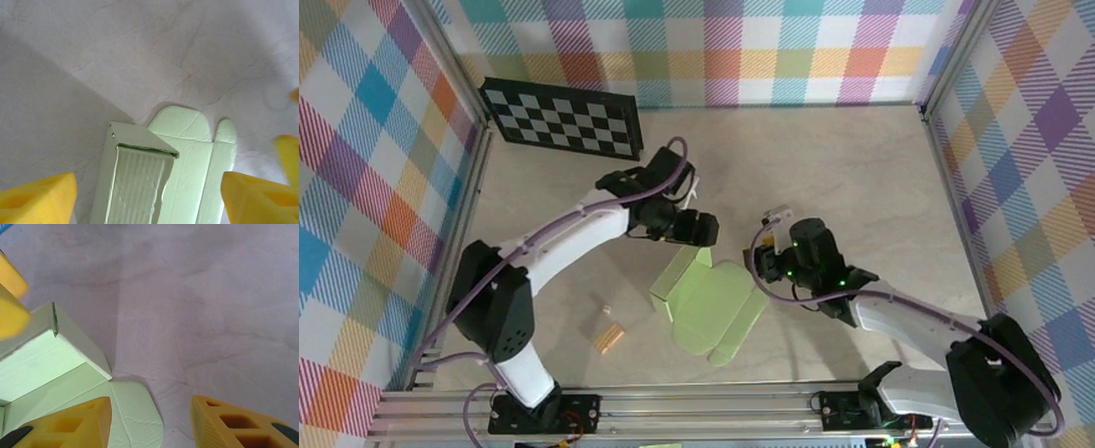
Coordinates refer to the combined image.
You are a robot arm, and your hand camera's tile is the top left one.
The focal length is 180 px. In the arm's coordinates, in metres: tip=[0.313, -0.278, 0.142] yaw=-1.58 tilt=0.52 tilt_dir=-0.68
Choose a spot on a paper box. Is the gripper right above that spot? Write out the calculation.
Paper box: pixel (187, 154)
Going straight down, the gripper lands at: (137, 169)
Offset right in the picture ≈ 0.096 m
Offset up in the picture ≈ -0.027 m (as if seen from straight overhead; perspective puts the point's pixel above the landing spot)
Picture right, in the arm's axes = (cos(yaw), sin(yaw)) = (cos(-1.58), sin(-1.58)) = (-0.009, -1.000)
Picture up, in the arm's axes = (-sin(yaw), cos(yaw)) = (1.000, -0.009)
Move = offset right × picture right + offset up × picture up = 0.096 × (-0.009, -1.000) + (-0.027) × (1.000, -0.009) = (-0.028, -0.096) m
Target = tip + move = (0.313, -0.278) + (-0.028, -0.096) = (0.285, -0.374) m
Length of the move = √((-0.028)² + (-0.096)²) = 0.100 m
Lined up (within 0.02 m)? 0.100 ≥ 0.02, so no
